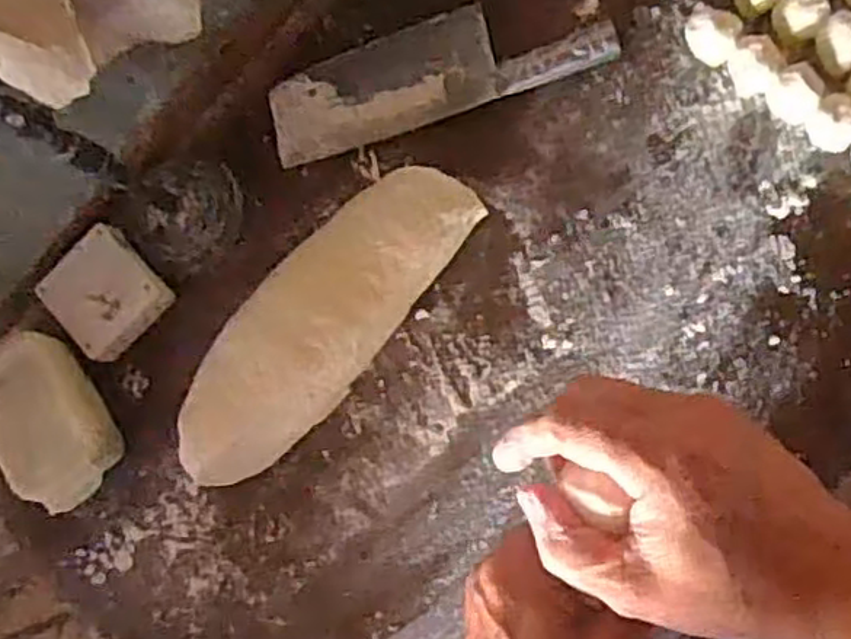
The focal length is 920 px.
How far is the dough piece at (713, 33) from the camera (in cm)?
70.9
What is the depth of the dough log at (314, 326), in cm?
73.1
